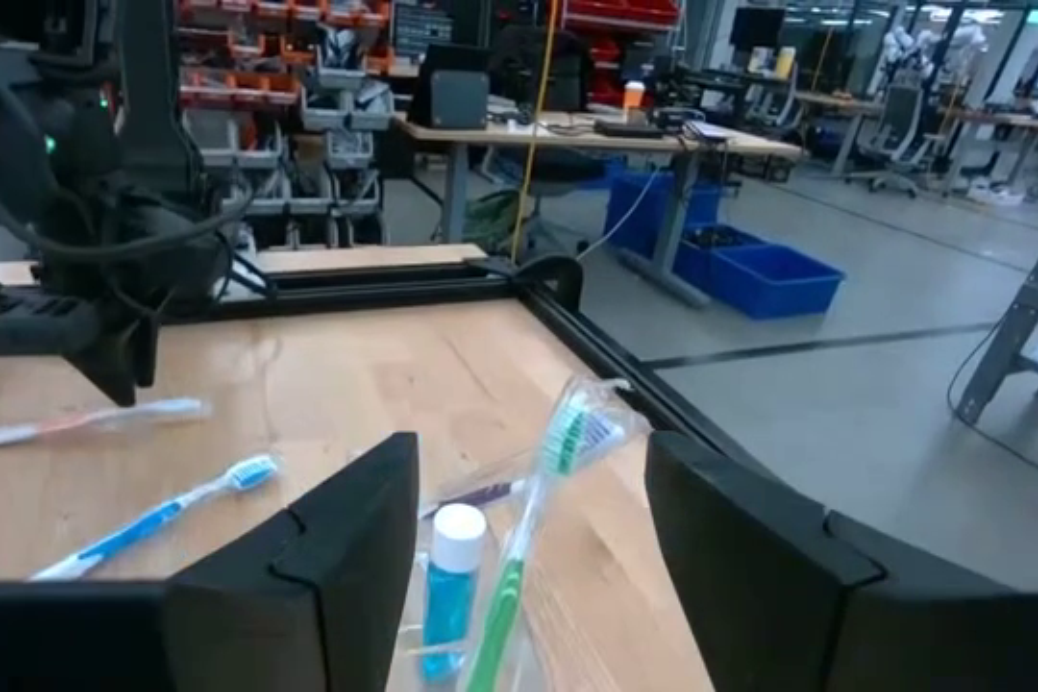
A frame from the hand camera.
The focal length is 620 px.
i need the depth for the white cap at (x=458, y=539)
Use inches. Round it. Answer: 10
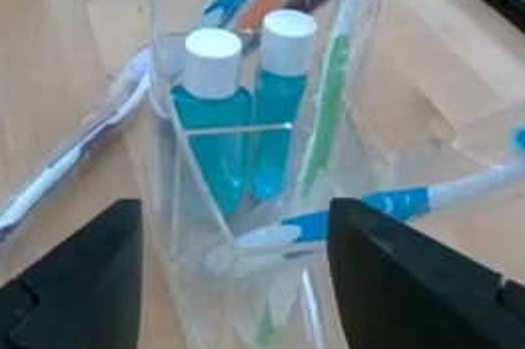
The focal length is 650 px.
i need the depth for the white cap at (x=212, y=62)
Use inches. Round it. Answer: 9
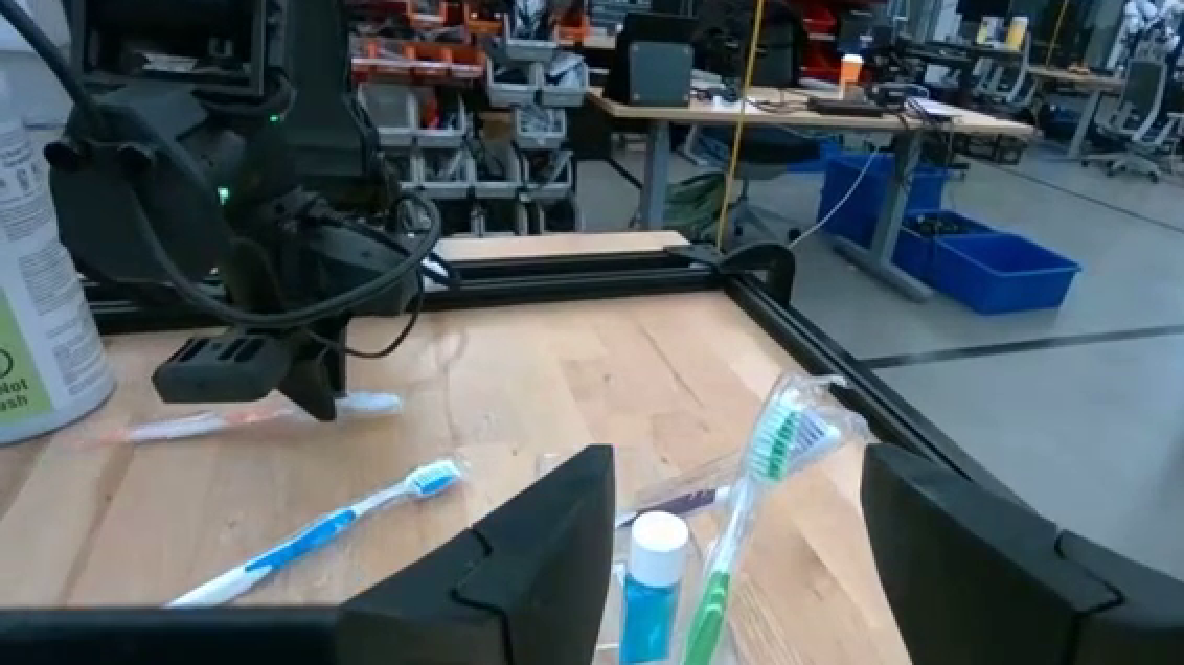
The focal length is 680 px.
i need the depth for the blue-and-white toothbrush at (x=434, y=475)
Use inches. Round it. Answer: 16
